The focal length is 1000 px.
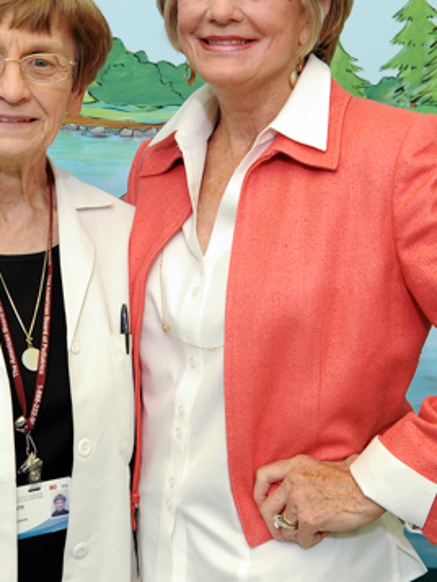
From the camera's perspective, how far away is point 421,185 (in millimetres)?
1446

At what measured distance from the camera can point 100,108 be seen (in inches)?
102

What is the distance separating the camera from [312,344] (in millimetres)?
1506

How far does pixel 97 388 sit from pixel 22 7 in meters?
0.60

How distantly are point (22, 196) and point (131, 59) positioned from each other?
1023 mm

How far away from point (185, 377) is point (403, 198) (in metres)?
0.43

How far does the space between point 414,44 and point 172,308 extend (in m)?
1.35

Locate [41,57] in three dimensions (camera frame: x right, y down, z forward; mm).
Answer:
(-281, -370, 1558)

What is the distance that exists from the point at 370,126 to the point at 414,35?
3.91 ft

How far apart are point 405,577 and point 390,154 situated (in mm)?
721

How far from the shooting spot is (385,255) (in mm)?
1485

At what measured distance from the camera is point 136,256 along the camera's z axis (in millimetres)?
1673

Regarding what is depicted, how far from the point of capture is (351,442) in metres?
1.58

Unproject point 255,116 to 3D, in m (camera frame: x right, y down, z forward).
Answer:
(0.06, -0.29, 1.65)

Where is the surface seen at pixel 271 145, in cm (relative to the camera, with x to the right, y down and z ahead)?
(8, -23, 155)

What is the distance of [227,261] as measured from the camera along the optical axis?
156 cm

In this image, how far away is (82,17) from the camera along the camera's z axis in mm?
1583

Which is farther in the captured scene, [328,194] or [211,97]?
[211,97]

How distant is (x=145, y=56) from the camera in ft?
8.46
